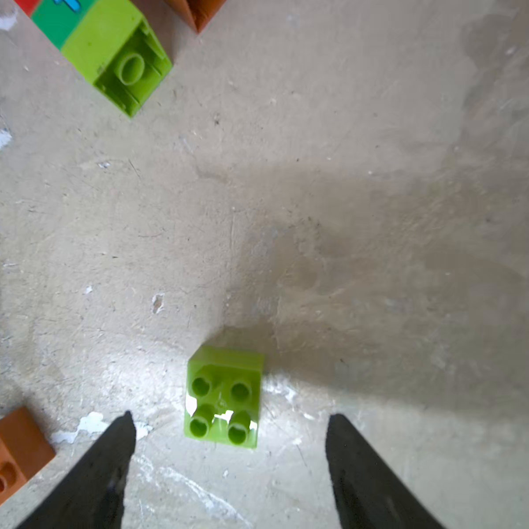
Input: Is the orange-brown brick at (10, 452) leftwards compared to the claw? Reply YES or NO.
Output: YES.
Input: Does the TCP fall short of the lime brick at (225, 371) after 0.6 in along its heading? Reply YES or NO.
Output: YES.
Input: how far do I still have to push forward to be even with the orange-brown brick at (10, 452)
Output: Around 29 mm.
